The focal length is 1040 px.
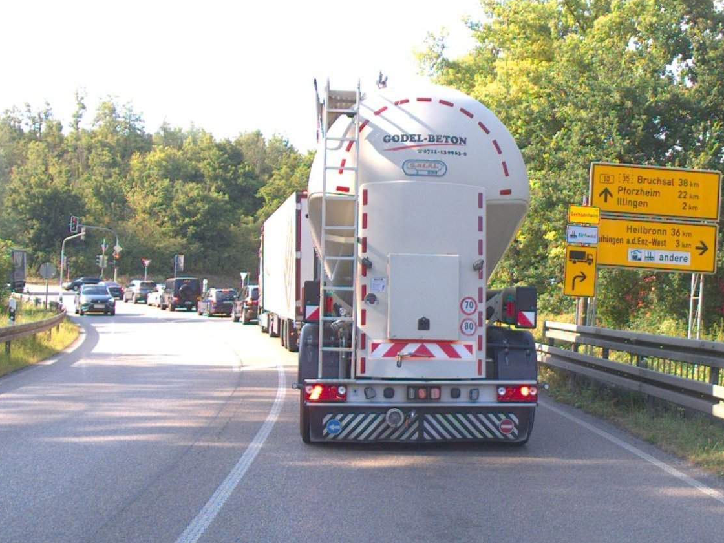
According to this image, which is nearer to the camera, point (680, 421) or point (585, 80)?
point (680, 421)

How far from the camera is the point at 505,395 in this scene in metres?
10.7

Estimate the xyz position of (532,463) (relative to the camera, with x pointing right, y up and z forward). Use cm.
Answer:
(168, -181, 1021)

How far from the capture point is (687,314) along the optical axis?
26645 millimetres

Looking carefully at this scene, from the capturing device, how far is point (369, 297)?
10.9m

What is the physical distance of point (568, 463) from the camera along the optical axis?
32.8 feet

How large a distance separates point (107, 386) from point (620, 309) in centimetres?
2123

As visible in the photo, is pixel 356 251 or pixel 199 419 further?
pixel 199 419

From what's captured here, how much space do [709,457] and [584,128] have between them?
1850cm

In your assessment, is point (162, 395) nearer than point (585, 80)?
Yes

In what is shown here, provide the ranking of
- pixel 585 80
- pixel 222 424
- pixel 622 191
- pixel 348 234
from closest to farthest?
1. pixel 348 234
2. pixel 222 424
3. pixel 622 191
4. pixel 585 80

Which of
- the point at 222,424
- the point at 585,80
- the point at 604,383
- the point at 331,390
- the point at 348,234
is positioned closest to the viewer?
the point at 331,390

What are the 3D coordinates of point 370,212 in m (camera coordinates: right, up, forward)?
(0.09, 0.59, 11.04)

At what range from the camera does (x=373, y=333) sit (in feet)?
35.2

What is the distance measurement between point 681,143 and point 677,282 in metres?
3.62

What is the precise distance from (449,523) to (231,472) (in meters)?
2.67

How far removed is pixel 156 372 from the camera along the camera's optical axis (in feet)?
70.0

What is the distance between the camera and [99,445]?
35.4 feet

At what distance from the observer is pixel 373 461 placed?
10.3 meters

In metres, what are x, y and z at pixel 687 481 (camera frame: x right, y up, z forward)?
(2.85, -1.76, 8.90)

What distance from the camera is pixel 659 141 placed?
28731mm

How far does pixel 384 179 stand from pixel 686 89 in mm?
21316

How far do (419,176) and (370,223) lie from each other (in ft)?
2.31
